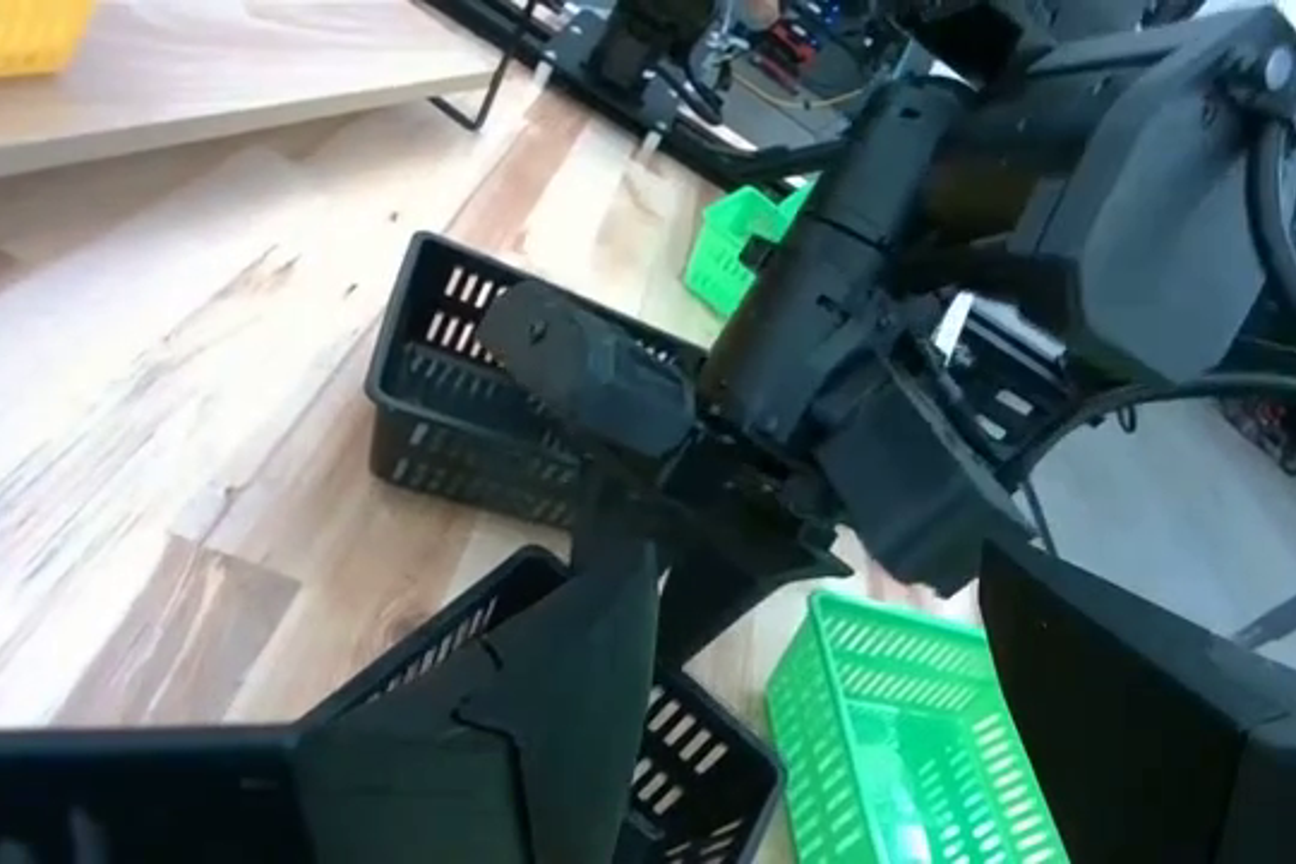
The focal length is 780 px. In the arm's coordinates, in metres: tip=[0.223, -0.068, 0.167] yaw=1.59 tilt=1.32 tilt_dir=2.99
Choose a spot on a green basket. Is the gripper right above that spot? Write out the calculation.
Green basket: pixel (913, 783)
Spot straight below the gripper: below the picture
Offset right in the picture ≈ 0.196 m
Offset up in the picture ≈ 0.109 m
Picture right, in the arm's axes = (cos(yaw), sin(yaw)) = (cos(1.59), sin(1.59)) = (-0.019, 1.000)
Picture up, in the arm's axes = (-sin(yaw), cos(yaw)) = (-1.000, -0.019)
Move = offset right × picture right + offset up × picture up = 0.196 × (-0.019, 1.000) + 0.109 × (-1.000, -0.019) = (-0.113, 0.194) m
New position = tip + move = (0.223, -0.068) + (-0.113, 0.194) = (0.110, 0.126) m
Distance to move = √((-0.113)² + 0.194²) = 0.225 m
Lined up (within 0.02 m)? 0.225 ≥ 0.02, so no
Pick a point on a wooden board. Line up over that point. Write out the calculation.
Wooden board: pixel (193, 70)
Spot straight below the gripper: below the picture
Offset right in the picture ≈ -0.210 m
Offset up in the picture ≈ 0.280 m
Picture right, in the arm's axes = (cos(yaw), sin(yaw)) = (cos(1.59), sin(1.59)) = (-0.019, 1.000)
Picture up, in the arm's axes = (-sin(yaw), cos(yaw)) = (-1.000, -0.019)
Move = offset right × picture right + offset up × picture up = -0.210 × (-0.019, 1.000) + 0.280 × (-1.000, -0.019) = (-0.276, -0.215) m
New position = tip + move = (0.223, -0.068) + (-0.276, -0.215) = (-0.053, -0.283) m
Distance to move = √((-0.276)² + (-0.215)²) = 0.350 m
Lined up already (within 0.02 m)? 0.350 ≥ 0.02, so no
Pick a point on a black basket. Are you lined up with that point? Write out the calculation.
Black basket: pixel (469, 447)
Spot straight below the gripper: below the picture
Offset right in the picture ≈ -0.041 m
Offset up in the picture ≈ 0.150 m
Picture right, in the arm's axes = (cos(yaw), sin(yaw)) = (cos(1.59), sin(1.59)) = (-0.019, 1.000)
Picture up, in the arm's axes = (-sin(yaw), cos(yaw)) = (-1.000, -0.019)
Move = offset right × picture right + offset up × picture up = -0.041 × (-0.019, 1.000) + 0.150 × (-1.000, -0.019) = (-0.149, -0.044) m
New position = tip + move = (0.223, -0.068) + (-0.149, -0.044) = (0.074, -0.112) m
Distance to move = √((-0.149)² + (-0.044)²) = 0.155 m
Lined up (within 0.02 m)? 0.155 ≥ 0.02, so no
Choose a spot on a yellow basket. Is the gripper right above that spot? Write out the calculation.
Yellow basket: pixel (32, 49)
Spot straight below the gripper: below the picture
Offset right in the picture ≈ -0.227 m
Offset up in the picture ≈ 0.213 m
Picture right, in the arm's axes = (cos(yaw), sin(yaw)) = (cos(1.59), sin(1.59)) = (-0.019, 1.000)
Picture up, in the arm's axes = (-sin(yaw), cos(yaw)) = (-1.000, -0.019)
Move = offset right × picture right + offset up × picture up = -0.227 × (-0.019, 1.000) + 0.213 × (-1.000, -0.019) = (-0.209, -0.231) m
New position = tip + move = (0.223, -0.068) + (-0.209, -0.231) = (0.014, -0.299) m
Distance to move = √((-0.209)² + (-0.231)²) = 0.312 m
Lined up (within 0.02 m)? 0.312 ≥ 0.02, so no
